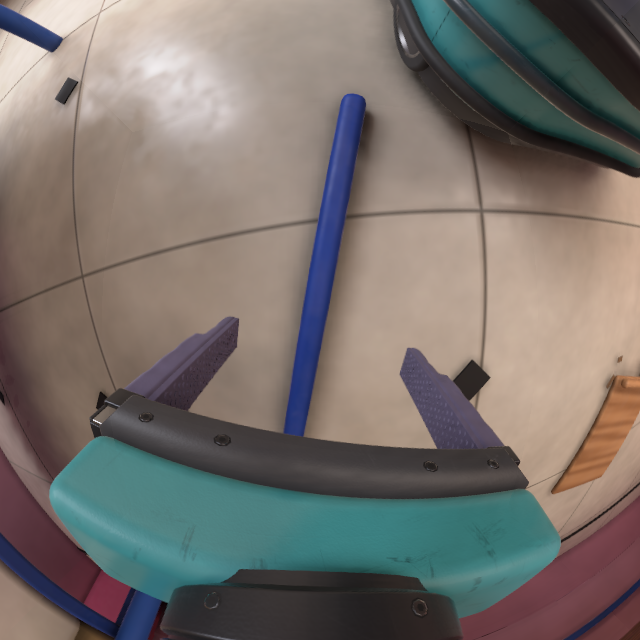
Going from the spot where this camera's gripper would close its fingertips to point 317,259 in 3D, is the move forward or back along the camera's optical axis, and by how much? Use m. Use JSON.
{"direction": "forward", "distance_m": 0.089}

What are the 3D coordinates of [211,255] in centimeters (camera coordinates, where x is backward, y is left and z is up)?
(-32.2, 13.5, 8.1)

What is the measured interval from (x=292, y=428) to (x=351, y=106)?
0.408 meters

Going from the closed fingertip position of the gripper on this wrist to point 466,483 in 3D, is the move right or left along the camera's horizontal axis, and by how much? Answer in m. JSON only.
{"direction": "right", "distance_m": 0.040}

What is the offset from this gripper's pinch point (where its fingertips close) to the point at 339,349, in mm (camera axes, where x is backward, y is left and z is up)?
(-146, -24, -17)

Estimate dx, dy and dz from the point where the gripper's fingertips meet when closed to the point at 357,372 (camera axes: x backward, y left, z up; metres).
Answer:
(-0.155, -0.048, -0.049)

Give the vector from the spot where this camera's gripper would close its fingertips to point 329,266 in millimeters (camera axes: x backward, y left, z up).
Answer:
(-91, -9, 79)

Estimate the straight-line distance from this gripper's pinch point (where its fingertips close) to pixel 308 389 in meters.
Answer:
0.149

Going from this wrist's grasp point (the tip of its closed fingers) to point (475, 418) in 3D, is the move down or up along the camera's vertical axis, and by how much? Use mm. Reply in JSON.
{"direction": "down", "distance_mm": 27}

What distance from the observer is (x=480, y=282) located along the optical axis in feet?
1.066

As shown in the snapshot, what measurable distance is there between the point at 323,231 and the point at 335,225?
1.4cm

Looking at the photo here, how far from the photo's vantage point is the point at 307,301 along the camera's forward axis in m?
0.311

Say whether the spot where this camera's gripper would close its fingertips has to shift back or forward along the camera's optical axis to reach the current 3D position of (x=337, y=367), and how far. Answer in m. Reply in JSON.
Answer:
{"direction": "forward", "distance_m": 0.153}

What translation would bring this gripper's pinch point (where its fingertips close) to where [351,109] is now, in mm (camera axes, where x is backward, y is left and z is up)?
(-39, -34, 256)

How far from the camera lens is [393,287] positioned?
330 mm

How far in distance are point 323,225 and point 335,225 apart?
0.013 metres

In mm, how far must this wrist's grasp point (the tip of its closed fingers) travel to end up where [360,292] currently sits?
145

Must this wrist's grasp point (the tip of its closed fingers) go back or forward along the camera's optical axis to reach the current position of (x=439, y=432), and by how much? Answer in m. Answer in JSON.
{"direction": "back", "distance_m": 0.079}

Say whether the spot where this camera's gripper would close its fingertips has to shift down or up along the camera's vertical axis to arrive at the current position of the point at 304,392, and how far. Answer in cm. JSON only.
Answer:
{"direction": "down", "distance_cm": 7.0}

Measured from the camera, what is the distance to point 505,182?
28.6 cm
